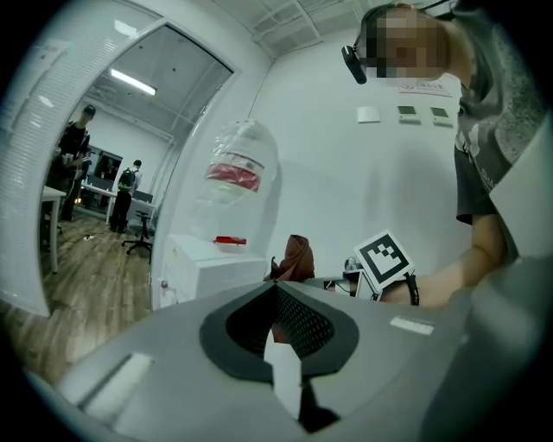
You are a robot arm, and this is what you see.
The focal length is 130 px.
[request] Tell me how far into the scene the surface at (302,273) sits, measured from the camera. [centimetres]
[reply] Approximately 17.5 centimetres.
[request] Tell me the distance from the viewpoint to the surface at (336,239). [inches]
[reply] It's about 14.7 inches away.
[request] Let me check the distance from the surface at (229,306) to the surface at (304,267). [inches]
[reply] 5.1 inches or so.
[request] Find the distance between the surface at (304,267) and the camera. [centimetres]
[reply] About 17.8 centimetres.
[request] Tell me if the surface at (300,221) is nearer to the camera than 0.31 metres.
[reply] no
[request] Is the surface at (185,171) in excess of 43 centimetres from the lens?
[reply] yes
